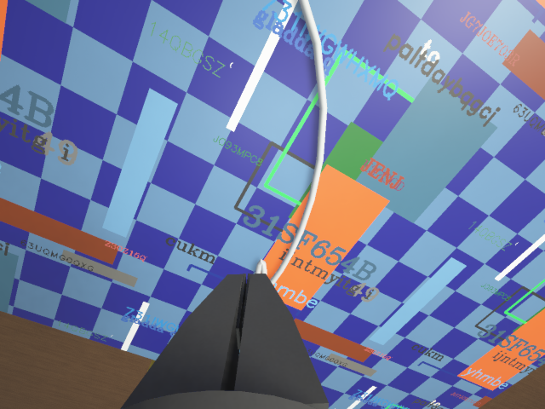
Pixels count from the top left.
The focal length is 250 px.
Prompt: What is the depth value of the spot at <341, 143>? Spell it out.
Response: Two hundred forty millimetres

Prompt: Give me the depth of the spot at <87, 288>. Spell it out.
Response: Three hundred three millimetres

Prompt: Estimate the true distance between the spot at <376, 160> and the spot at <516, 359>. Spell it out.
Response: Four hundred seven millimetres

Prompt: Estimate depth: the spot at <322, 383>. Spell it out.
Response: Three hundred eighty-eight millimetres

